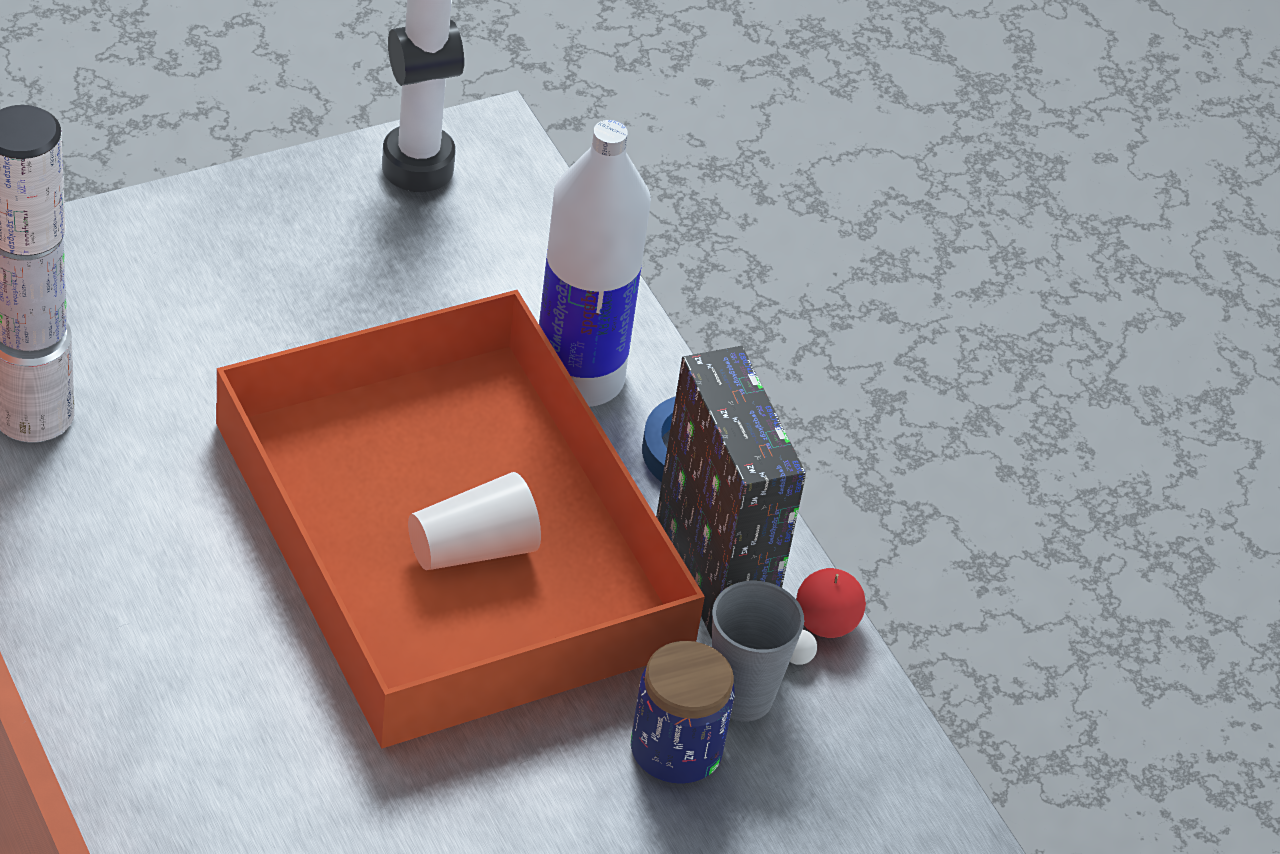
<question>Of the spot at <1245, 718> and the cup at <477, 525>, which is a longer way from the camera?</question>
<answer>Out of the spot at <1245, 718> and the cup at <477, 525>, the one further from the camera is the spot at <1245, 718>.</answer>
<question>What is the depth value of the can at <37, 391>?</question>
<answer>Looking through the camera, the can at <37, 391> is about 2.86 m away.</answer>
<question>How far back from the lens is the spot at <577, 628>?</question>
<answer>The distance from the camera to the spot at <577, 628> is 2.83 m.</answer>
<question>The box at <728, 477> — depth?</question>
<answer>In camera coordinates, the box at <728, 477> has a depth of 2.71 m.</answer>
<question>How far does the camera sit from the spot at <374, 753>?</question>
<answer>Relative to the camera, the spot at <374, 753> sits at a depth of 2.72 m.</answer>
